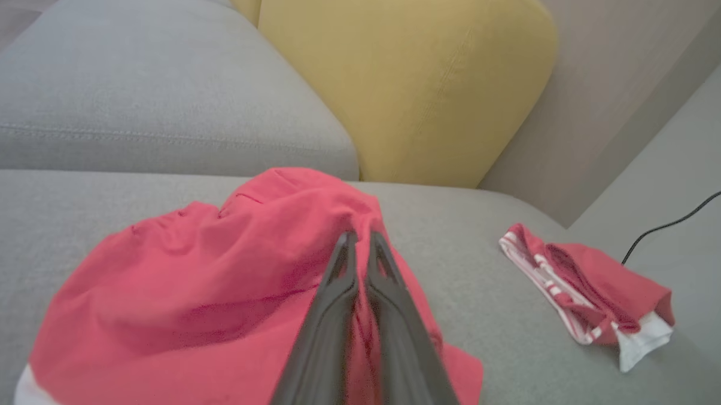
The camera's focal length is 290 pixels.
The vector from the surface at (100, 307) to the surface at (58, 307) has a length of 0.8 inches.
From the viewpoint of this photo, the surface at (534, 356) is 8.9 inches away.
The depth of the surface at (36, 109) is 12.5 inches.
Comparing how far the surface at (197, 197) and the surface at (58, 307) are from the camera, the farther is the surface at (197, 197).
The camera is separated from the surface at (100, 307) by 5.0 inches.
